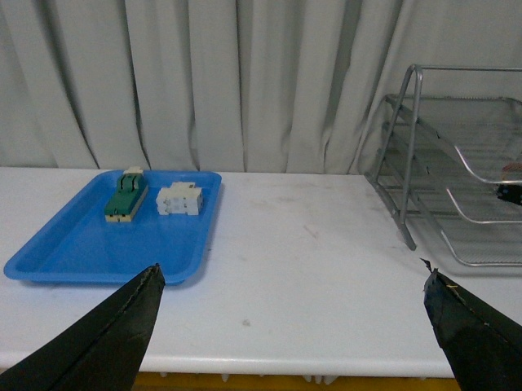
> How far should the hand move laterally to line up with the rack at (461, 152)?
247 millimetres right.
> how far do the fingers have to go forward to get to the rack at (461, 152)
309 millimetres.
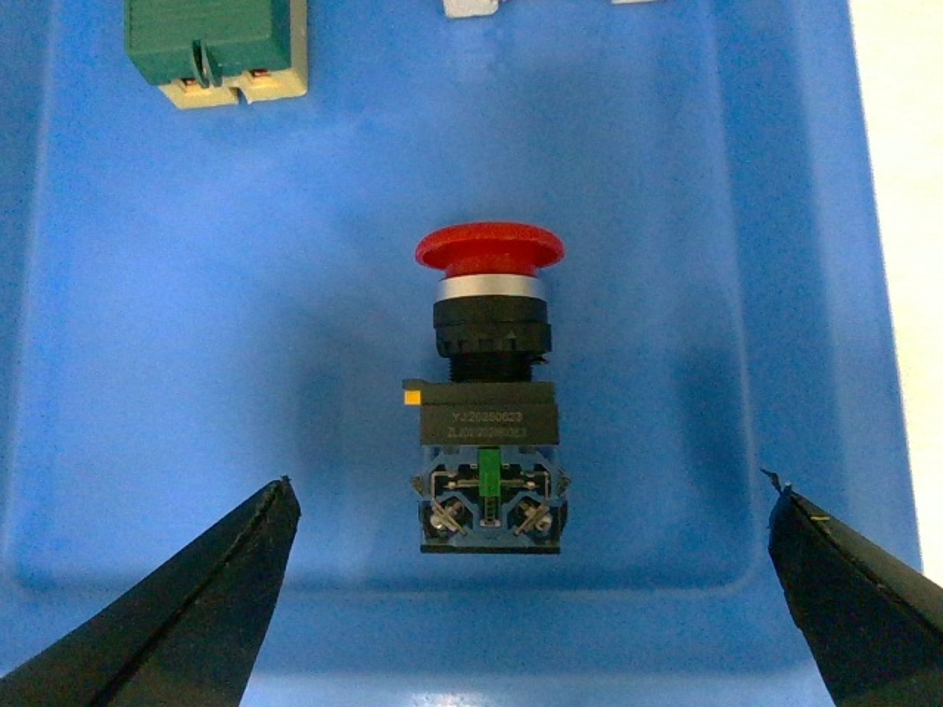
> How far should the hand move laterally to line up with the blue tray at (217, 295)?
84 millimetres left.
> how far do the fingers have to go forward to get to the red-capped button at (492, 246)
51 millimetres.
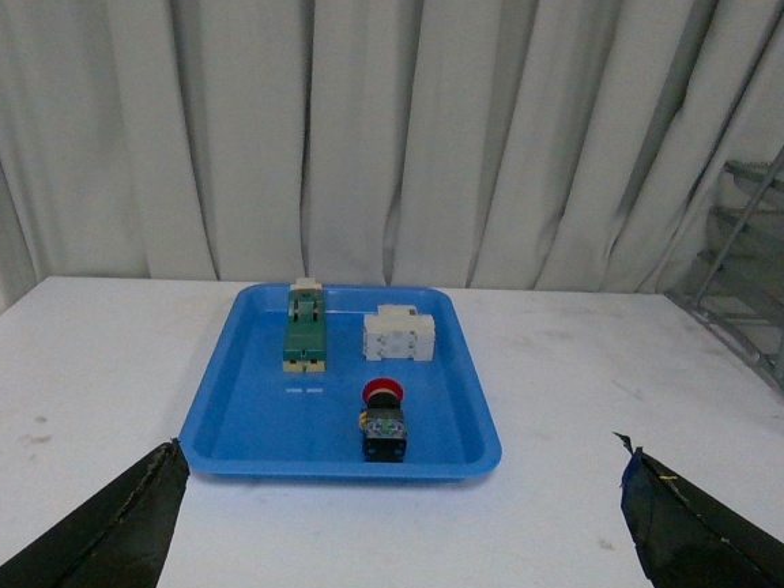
> How far should the hand move laterally to line up with the blue tray at (262, 421)?
88 millimetres left.
> how far do the fingers have to go forward to get to the blue tray at (262, 421)
318 millimetres.
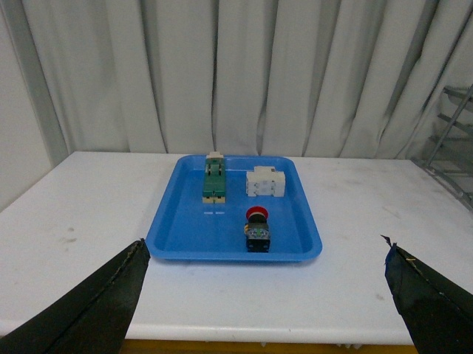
> How far should the hand move laterally to line up with the blue tray at (191, 228)?
85 millimetres left.
> how far do the fingers have to go forward to get to the blue tray at (191, 228)
318 millimetres.
